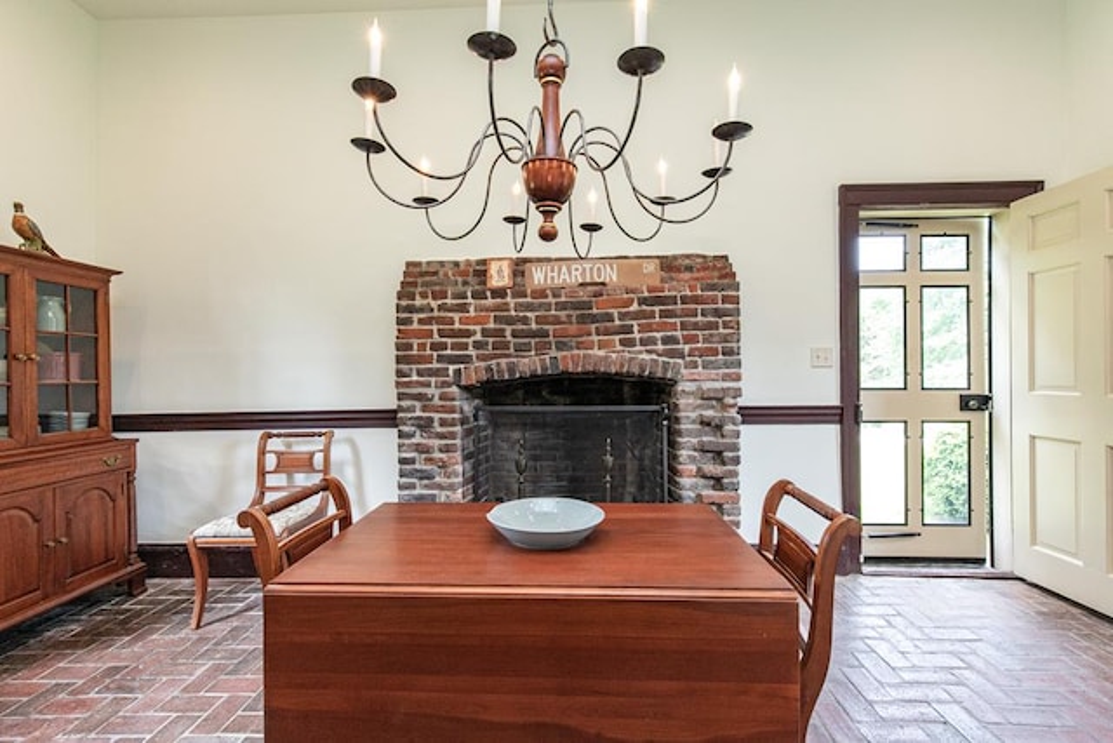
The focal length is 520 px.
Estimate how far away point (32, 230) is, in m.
2.215
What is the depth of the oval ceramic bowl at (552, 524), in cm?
132.4
